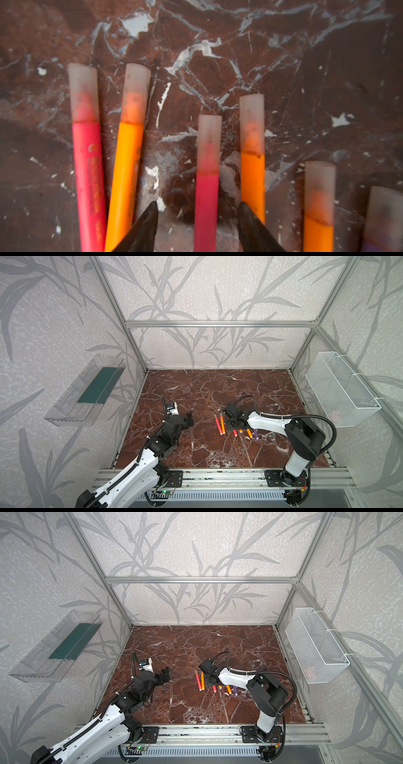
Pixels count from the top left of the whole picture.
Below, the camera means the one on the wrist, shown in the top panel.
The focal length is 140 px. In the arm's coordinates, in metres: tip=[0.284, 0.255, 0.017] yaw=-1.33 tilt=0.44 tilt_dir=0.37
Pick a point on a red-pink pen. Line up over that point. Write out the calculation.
Red-pink pen: pixel (206, 207)
Spot straight below the gripper: (194, 208)
Gap right in the image ≈ 0.007 m
Gap up in the image ≈ 0.004 m
Image right, in the arm's axes = (cos(yaw), sin(yaw)) = (cos(-1.33), sin(-1.33)) = (0.238, -0.971)
Image up, in the arm's axes = (-sin(yaw), cos(yaw)) = (0.971, 0.238)
Move = gap right × image right + gap up × image up = 0.007 × (0.238, -0.971) + 0.004 × (0.971, 0.238) = (0.006, -0.006) m
Target = tip + move = (0.284, 0.255) + (0.006, -0.006) = (0.290, 0.249) m
Distance to move = √(0.006² + (-0.006)²) = 0.008 m
Lined up already (within 0.02 m)? 0.008 < 0.02, so yes
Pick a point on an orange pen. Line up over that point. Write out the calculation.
Orange pen: pixel (126, 164)
Spot straight below the gripper: (194, 208)
Gap right in the image ≈ -0.044 m
Gap up in the image ≈ 0.027 m
Image right, in the arm's axes = (cos(yaw), sin(yaw)) = (cos(-1.33), sin(-1.33)) = (0.238, -0.971)
Image up, in the arm's axes = (-sin(yaw), cos(yaw)) = (0.971, 0.238)
Move = gap right × image right + gap up × image up = -0.044 × (0.238, -0.971) + 0.027 × (0.971, 0.238) = (0.016, 0.049) m
Target = tip + move = (0.284, 0.255) + (0.016, 0.049) = (0.300, 0.304) m
Distance to move = √(0.016² + 0.049²) = 0.052 m
Lined up already (within 0.02 m)? 0.052 ≥ 0.02, so no
